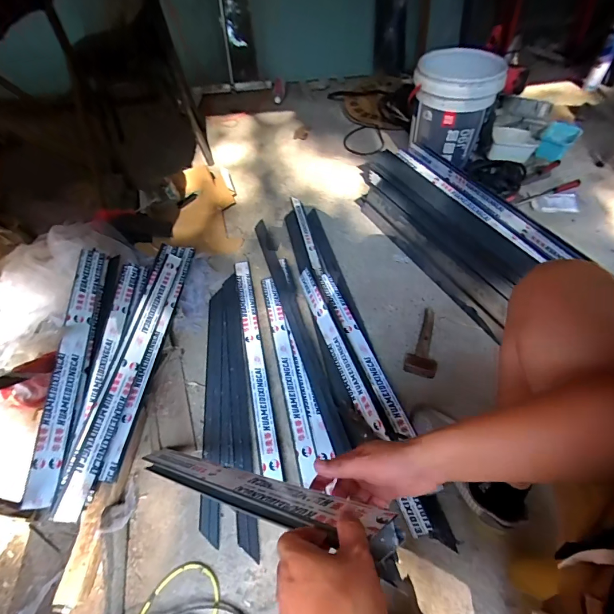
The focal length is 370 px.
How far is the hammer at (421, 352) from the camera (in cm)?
100.2
